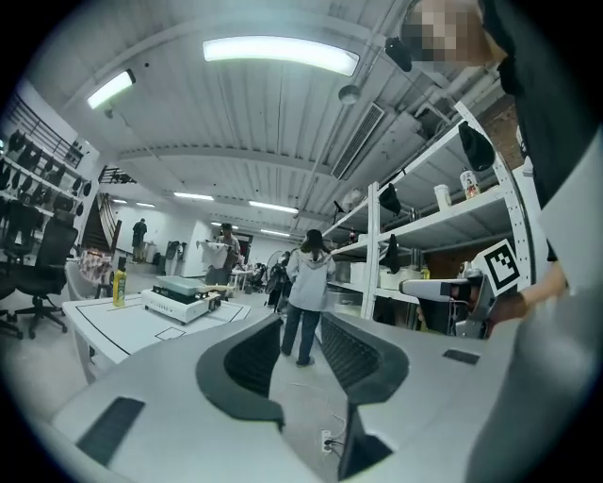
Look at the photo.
Question: Find the distance between the spot at pixel (184, 304) and the camera. (in mm) A rough figure will do. Write numbers in words.
Answer: four hundred sixty millimetres

Question: Checking: how far is the spot at pixel (382, 261) from my camera right now? (in mm) A rough figure will do. Write numbers in words.
Answer: one thousand ninety-three millimetres

Question: Find the distance between the spot at pixel (336, 159) and the camera. (in mm) A rough figure will do. Write numbers in words.
Answer: two thousand one hundred sixteen millimetres

